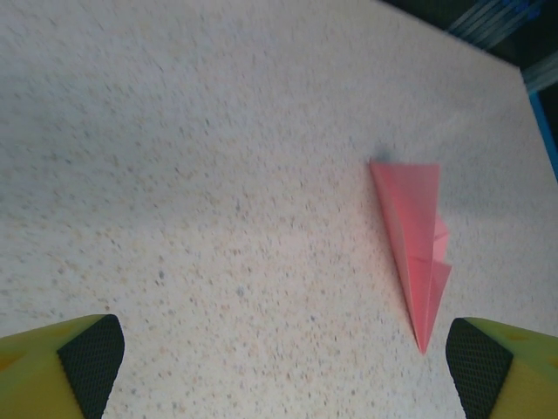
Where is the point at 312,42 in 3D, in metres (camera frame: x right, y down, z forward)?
(0.041, -0.203, 0.412)

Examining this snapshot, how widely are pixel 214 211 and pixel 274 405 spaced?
0.161m

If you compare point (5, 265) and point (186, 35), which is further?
point (186, 35)

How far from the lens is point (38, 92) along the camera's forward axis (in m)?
0.248

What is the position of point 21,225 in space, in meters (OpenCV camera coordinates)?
(-0.169, 0.011, 0.220)

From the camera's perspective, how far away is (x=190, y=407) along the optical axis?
0.771 feet

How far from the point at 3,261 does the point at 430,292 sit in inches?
14.41

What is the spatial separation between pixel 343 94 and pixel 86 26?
27.1cm

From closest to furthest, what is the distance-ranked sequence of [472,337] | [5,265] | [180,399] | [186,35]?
[472,337] → [5,265] → [180,399] → [186,35]

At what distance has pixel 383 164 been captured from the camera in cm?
38.2

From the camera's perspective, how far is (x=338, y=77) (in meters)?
0.416

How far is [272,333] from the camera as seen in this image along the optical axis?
279mm

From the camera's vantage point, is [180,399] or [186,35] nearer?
[180,399]

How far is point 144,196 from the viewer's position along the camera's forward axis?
0.263m

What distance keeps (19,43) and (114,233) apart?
0.528 feet

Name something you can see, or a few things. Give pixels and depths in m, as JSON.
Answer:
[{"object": "paper plane", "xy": [415, 236], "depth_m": 0.355}]

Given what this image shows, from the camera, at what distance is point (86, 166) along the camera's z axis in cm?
24.9

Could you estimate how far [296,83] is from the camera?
1.239ft
